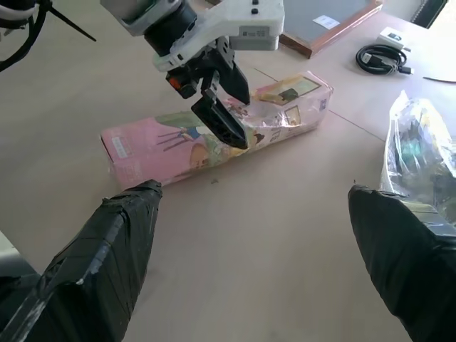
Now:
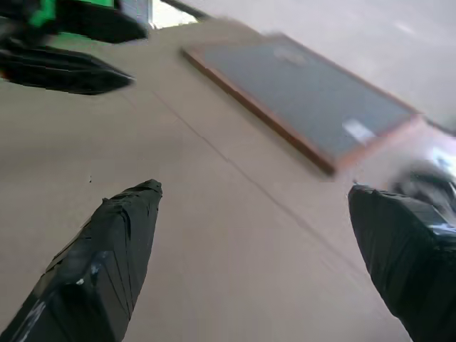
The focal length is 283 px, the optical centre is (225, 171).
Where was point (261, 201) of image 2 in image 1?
[259, 76]
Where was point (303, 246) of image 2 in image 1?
hidden
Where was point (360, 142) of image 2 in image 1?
[328, 30]
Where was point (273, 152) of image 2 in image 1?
hidden
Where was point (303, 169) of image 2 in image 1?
[287, 53]
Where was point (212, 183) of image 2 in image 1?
hidden
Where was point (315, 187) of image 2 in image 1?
[297, 64]
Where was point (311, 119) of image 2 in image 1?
[288, 17]
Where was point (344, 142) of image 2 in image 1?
[316, 31]
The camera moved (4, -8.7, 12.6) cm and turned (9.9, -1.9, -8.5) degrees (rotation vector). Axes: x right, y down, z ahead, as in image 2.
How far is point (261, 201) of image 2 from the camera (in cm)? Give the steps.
In image 1: (259, 76)
Lens distortion: small
With the camera's turn undone = (259, 76) rotated by (-9.9, 1.9, 8.5) degrees = (277, 134)
Disparity in y = 134 - 201 = -67 px
Pixels from centre = 134 - 171 = -37 px
Depth = (focal length × move down - pixels from centre × move ahead) / disparity = (283 × (-8.7) - (-37) × 12.6) / (-67) = (-2462.1 - (-466.2)) / (-67) = -1995.9 / (-67) = 29.8 cm
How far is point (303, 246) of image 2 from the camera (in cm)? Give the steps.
In image 1: hidden, so can't triangulate
Estimated depth ≈ 25.4 cm
